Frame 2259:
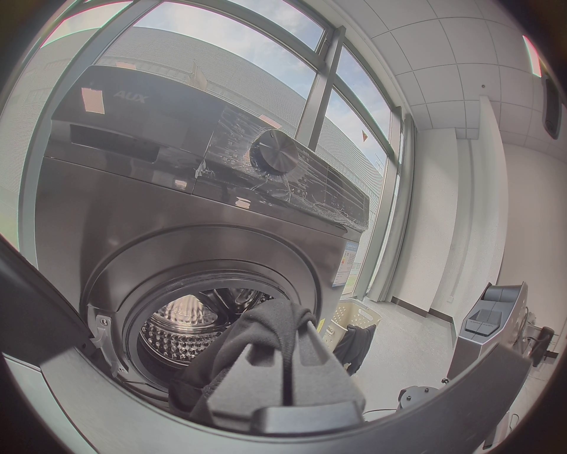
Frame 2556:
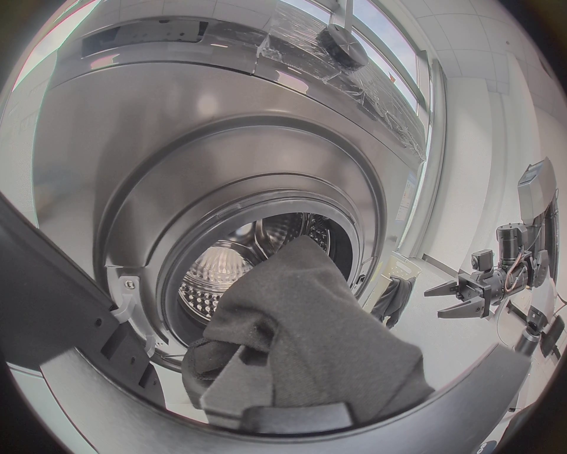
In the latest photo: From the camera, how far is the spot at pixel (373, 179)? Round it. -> 19 cm
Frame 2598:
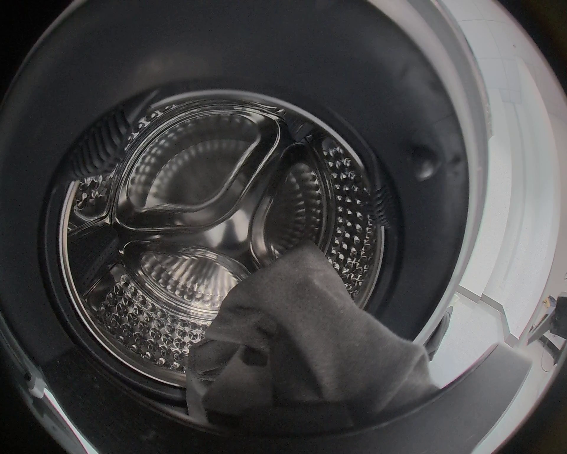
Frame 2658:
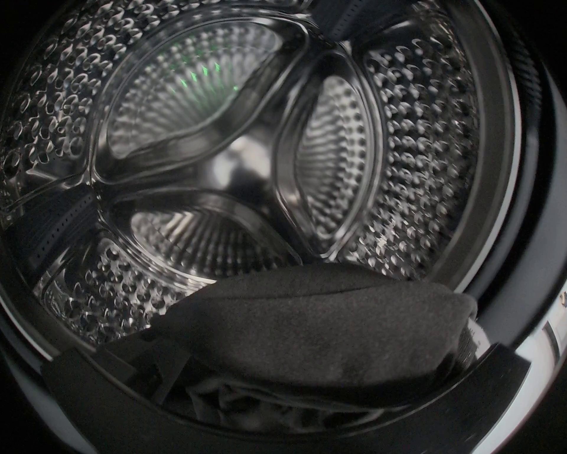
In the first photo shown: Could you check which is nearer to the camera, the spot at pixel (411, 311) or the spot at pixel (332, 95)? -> the spot at pixel (332, 95)
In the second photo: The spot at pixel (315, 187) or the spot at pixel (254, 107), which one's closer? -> the spot at pixel (254, 107)
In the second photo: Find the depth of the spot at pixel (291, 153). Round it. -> 14 cm
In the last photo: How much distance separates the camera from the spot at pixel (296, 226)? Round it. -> 26 cm
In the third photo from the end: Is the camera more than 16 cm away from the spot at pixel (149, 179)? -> no
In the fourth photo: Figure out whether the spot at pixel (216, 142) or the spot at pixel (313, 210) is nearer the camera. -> the spot at pixel (216, 142)
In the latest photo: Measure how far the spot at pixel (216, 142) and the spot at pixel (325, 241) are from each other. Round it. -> 26 cm
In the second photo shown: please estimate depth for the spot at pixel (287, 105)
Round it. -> 11 cm
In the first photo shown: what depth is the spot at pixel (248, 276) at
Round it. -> 21 cm
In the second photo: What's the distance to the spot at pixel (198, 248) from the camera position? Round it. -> 13 cm
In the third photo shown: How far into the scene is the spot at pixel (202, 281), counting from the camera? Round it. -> 31 cm
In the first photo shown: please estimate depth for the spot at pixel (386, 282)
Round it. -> 176 cm
